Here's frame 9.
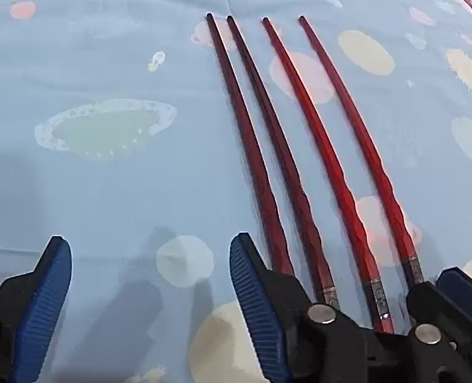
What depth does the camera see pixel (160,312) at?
Roughly 145 millimeters from the viewpoint.

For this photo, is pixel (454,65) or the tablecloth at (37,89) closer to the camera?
It's the tablecloth at (37,89).

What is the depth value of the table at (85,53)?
Roughly 208 millimeters from the viewpoint.

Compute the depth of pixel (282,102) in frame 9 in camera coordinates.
Looks like 224 millimeters.

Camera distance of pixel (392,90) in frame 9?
It's 262 millimeters away.

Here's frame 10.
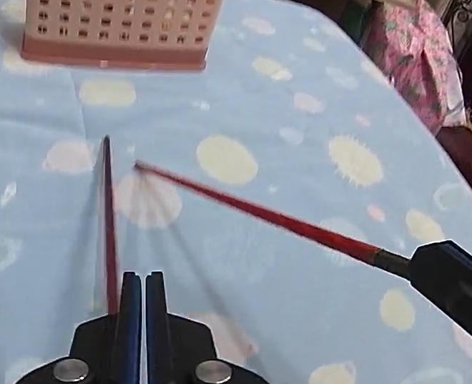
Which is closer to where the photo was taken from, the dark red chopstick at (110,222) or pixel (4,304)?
Looks like pixel (4,304).

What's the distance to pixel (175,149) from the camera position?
The depth is 345 millimeters.

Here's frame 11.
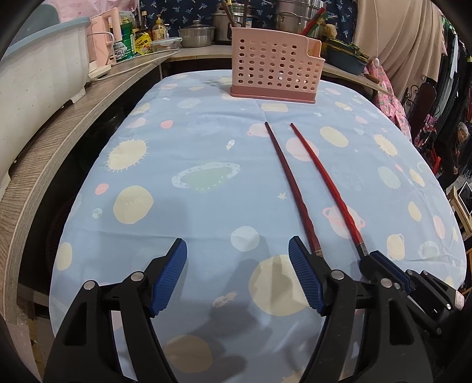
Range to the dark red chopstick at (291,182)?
Its depth is about 191 millimeters.

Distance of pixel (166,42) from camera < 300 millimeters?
Nope.

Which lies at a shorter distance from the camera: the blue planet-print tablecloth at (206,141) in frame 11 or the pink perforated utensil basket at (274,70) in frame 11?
It looks like the blue planet-print tablecloth is nearer.

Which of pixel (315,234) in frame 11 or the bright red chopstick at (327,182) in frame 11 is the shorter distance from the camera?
pixel (315,234) in frame 11

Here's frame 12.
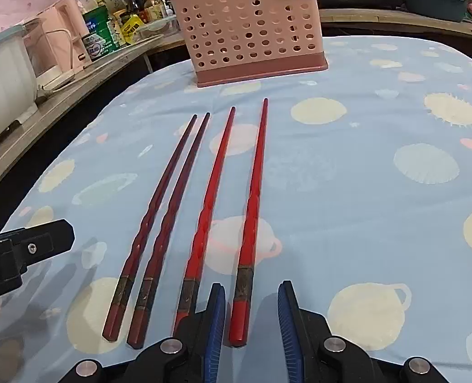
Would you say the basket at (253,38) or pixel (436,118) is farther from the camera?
The basket at (253,38), it's more distant.

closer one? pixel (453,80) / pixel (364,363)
Pixel (364,363) is closer to the camera.

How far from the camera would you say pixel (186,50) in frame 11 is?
The camera is 624 millimeters from pixel (186,50) in frame 11.

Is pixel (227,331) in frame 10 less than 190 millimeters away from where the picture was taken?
Nope.

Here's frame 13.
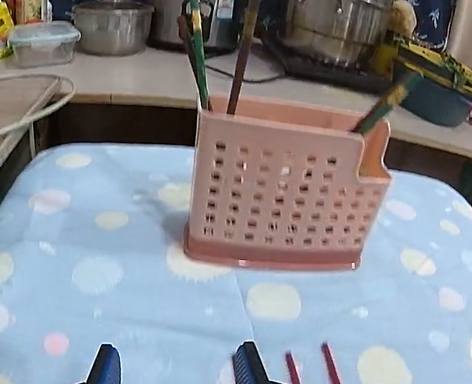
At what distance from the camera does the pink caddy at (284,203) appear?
Maybe 355 millimeters.

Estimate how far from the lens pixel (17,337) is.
Estimated at 266 millimeters.

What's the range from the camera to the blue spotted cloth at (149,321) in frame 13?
Around 309 millimeters.

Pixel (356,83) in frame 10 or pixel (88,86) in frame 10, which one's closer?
Closer: pixel (88,86) in frame 10

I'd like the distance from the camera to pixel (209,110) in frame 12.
It's 305 millimeters away.

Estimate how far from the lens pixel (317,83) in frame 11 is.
About 304 millimeters.

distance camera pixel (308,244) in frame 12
Depth: 143 millimeters.

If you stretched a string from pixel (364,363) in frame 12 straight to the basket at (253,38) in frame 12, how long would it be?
I get 363 millimeters.

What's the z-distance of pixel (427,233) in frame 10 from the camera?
It's roughly 388 millimeters from the lens.

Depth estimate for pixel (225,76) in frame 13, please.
The depth is 804 millimeters.

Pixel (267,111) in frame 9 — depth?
Close to 215 millimeters.

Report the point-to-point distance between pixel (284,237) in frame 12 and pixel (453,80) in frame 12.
Roughly 315 millimeters in a straight line.

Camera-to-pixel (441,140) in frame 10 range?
Estimated at 1171 millimeters.

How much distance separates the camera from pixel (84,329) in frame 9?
Its depth is about 133 millimeters.

